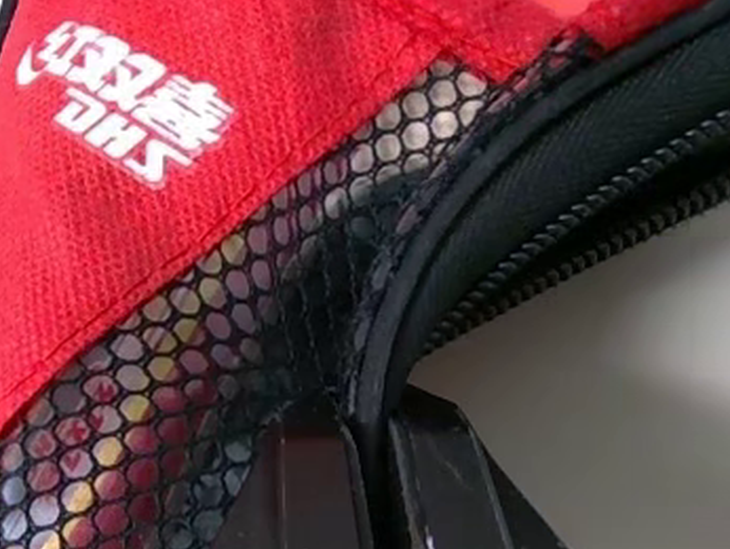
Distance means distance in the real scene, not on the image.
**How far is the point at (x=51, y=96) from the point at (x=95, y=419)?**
Roughly 4.8 centimeters.

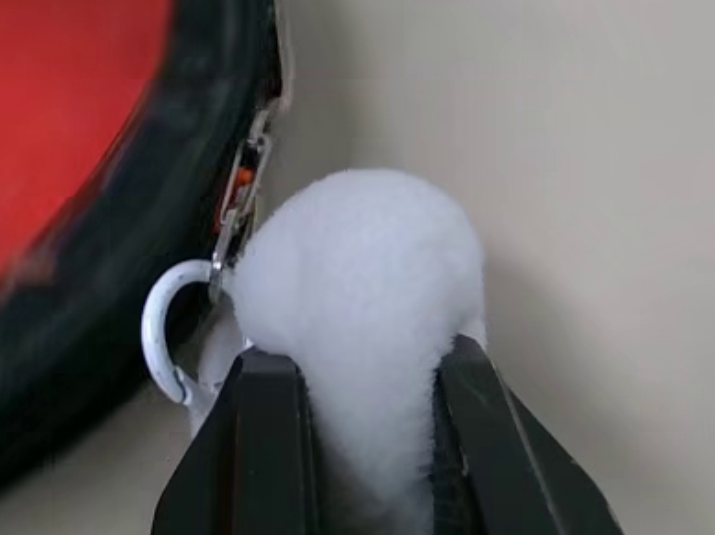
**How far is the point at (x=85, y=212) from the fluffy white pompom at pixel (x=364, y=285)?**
Roughly 4.5 centimeters.

